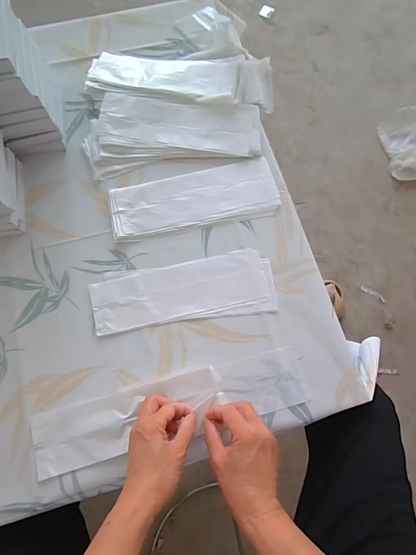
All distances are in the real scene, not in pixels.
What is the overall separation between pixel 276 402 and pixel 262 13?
4.353 ft

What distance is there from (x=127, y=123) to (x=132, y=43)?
0.592 ft

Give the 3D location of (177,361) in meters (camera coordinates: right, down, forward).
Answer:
(-0.043, 0.116, 0.452)

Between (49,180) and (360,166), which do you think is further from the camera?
(360,166)

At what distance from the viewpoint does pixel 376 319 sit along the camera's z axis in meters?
0.902

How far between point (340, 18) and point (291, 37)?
18.5cm

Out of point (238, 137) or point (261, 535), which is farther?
point (238, 137)

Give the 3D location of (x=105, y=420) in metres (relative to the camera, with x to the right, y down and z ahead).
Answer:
(-0.131, 0.182, 0.419)

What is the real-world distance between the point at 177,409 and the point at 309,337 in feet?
0.667

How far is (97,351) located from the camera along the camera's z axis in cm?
45.1

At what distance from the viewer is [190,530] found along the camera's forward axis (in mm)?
773

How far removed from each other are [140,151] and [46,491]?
19.35 inches

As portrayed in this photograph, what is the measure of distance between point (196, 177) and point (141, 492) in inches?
16.59

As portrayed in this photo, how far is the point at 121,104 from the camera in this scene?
532 millimetres

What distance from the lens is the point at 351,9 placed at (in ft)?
3.776

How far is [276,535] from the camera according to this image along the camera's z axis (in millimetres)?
302

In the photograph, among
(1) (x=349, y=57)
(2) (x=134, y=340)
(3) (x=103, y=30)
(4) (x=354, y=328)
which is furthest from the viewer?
(1) (x=349, y=57)

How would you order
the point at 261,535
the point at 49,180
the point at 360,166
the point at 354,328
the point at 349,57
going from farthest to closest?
1. the point at 349,57
2. the point at 360,166
3. the point at 354,328
4. the point at 49,180
5. the point at 261,535

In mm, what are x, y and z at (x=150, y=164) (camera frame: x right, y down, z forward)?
(-94, -182, 530)

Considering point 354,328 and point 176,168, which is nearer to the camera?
point 176,168

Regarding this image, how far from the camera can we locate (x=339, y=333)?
1.518 feet

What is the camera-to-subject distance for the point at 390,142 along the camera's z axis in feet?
3.363

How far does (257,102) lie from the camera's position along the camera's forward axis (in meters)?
0.557
